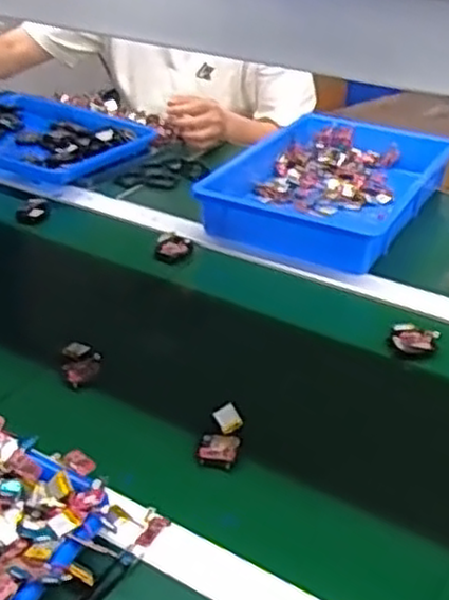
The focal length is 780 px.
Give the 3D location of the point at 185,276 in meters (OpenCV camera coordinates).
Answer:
(-0.047, -0.028, 0.926)

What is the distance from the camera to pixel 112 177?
1.089m

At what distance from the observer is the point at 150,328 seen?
1363 mm

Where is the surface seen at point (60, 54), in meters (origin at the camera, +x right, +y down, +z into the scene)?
(-0.282, -0.421, 1.330)

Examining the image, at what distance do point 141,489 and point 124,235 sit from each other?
0.446 m

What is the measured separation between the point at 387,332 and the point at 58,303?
0.893 metres

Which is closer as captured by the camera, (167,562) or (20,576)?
(20,576)

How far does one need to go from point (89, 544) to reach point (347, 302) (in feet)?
1.346

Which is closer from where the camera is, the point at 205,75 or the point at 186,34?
the point at 186,34

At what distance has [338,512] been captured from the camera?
1.986ft

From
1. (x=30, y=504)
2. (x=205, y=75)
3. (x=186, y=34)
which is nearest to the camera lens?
(x=186, y=34)

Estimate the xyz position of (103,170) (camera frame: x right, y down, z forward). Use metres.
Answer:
(-0.171, -0.180, 1.085)

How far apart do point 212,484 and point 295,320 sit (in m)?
0.285

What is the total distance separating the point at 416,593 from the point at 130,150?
2.492 ft

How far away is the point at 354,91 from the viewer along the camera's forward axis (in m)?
2.551

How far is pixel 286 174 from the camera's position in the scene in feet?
3.616

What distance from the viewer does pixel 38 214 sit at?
1.016 meters

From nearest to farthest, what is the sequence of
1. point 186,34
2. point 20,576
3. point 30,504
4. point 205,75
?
point 186,34, point 20,576, point 30,504, point 205,75

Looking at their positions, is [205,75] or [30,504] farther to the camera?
[205,75]

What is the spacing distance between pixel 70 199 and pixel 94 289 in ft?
1.688

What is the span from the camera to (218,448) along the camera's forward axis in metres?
0.658

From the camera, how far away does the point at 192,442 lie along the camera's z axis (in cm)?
66.8

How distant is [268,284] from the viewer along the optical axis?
898 mm
